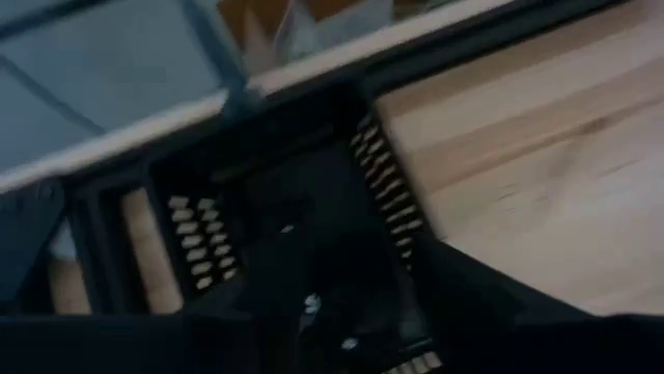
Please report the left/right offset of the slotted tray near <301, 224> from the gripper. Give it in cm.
Left: 3.0cm

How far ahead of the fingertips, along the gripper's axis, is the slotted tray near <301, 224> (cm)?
7.9cm

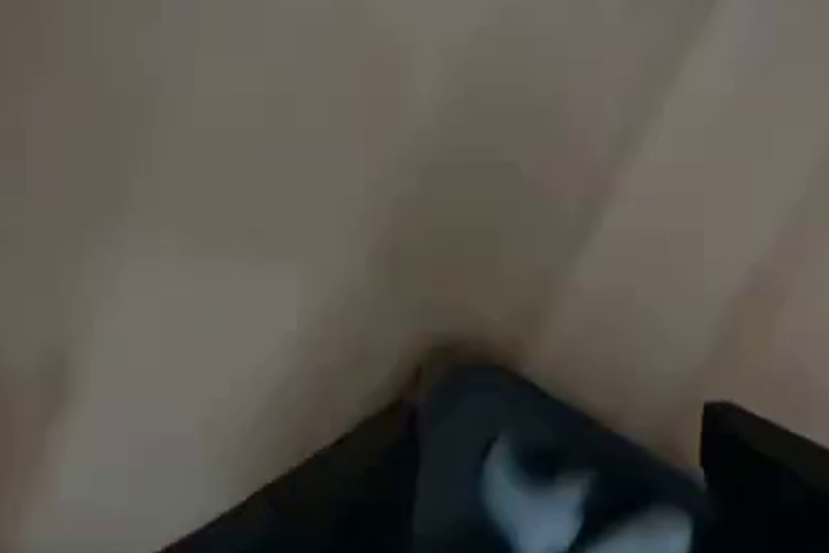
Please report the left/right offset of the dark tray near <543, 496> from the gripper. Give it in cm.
Left: 0.1cm

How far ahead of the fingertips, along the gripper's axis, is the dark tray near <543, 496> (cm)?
4.4cm

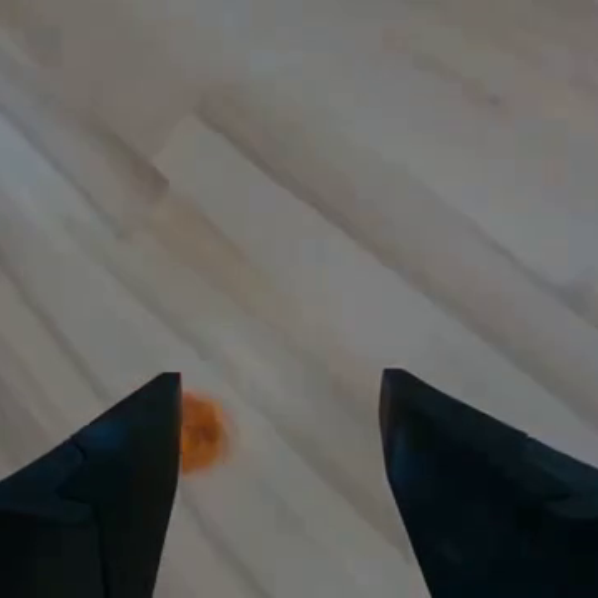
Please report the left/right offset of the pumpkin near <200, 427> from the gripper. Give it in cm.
Left: 1.9cm

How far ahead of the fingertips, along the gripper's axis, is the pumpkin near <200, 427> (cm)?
5.1cm

